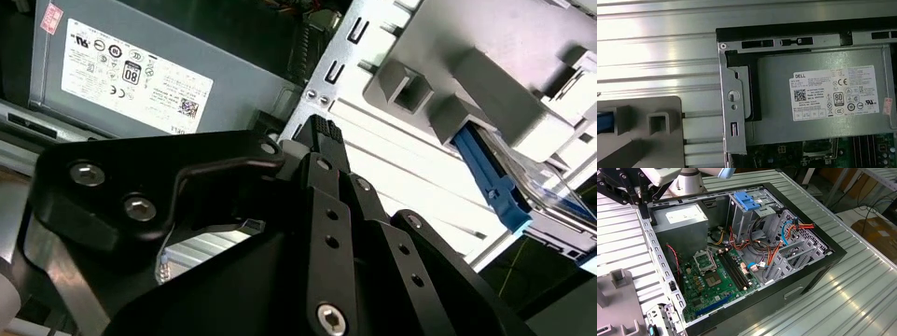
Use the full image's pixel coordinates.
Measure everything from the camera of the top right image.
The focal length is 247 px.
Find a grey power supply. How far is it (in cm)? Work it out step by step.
Position in the image: (819, 99)
Edges: (801, 35), (812, 138)
Size in the image = sqrt((812 - 801)**2 + (138 - 35)**2) = 104 px
True size ~ 9.1 cm
Depth = focal length * true size / size in the image = 247 * 9.1 / 104 = 21.6 cm
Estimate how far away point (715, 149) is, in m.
0.369
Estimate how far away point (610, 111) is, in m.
0.326
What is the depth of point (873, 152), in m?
0.349
